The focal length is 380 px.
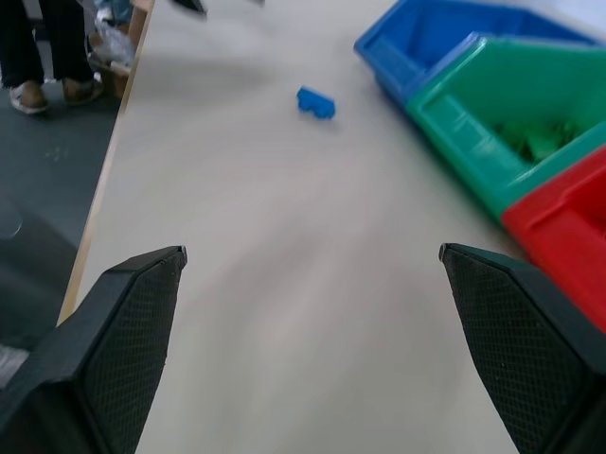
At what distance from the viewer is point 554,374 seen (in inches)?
2.39

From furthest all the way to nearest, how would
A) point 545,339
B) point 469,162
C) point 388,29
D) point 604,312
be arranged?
point 388,29, point 469,162, point 604,312, point 545,339

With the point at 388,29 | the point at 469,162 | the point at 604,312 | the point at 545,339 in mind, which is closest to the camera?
the point at 545,339

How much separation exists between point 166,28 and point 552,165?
37.2 centimetres

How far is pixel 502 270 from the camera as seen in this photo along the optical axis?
75 mm

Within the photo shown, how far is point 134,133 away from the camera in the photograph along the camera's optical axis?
254mm

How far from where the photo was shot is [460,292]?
9.4 cm

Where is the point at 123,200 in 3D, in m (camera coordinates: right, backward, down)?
(-0.098, -0.209, -0.014)

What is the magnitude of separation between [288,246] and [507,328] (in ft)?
0.470

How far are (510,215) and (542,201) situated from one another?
16mm

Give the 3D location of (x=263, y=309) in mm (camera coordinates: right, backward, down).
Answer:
(-16, -178, 40)

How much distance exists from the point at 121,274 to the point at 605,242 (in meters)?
0.203

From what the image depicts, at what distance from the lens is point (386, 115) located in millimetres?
329

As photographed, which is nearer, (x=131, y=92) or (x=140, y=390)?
(x=140, y=390)

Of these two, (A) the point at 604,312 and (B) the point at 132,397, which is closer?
(B) the point at 132,397

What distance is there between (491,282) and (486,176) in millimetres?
170

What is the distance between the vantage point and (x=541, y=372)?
0.063 m

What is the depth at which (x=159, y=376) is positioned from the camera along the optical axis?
0.082 m

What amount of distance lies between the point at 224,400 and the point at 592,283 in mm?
170

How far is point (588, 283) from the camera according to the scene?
169 millimetres

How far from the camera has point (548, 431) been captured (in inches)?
2.45

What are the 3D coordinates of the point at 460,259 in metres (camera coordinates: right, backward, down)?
(0.040, -0.093, 0.008)

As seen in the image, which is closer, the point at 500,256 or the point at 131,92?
the point at 500,256
